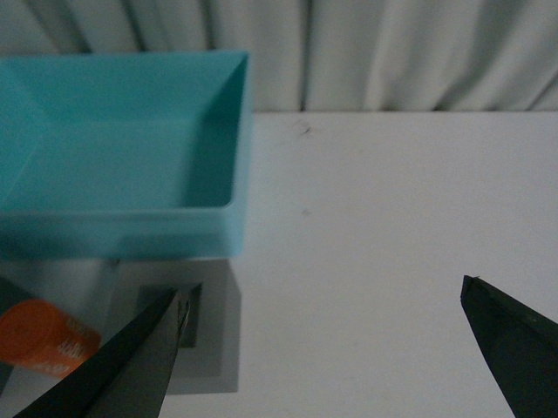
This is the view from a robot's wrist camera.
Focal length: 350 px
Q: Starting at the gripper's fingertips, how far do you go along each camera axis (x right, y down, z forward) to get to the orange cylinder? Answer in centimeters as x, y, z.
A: [-17.7, 6.9, 14.8]
